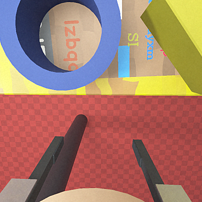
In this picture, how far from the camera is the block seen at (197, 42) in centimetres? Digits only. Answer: 11.4
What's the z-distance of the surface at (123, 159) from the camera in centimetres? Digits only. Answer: 111.1
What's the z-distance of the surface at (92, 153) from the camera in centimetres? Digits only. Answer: 110.9
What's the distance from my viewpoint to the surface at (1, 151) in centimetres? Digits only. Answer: 112.9
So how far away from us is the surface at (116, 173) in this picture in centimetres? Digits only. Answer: 114.2
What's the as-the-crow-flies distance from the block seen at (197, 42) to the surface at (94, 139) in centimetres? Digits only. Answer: 102.7
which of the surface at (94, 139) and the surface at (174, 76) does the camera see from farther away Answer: surface at (94, 139)
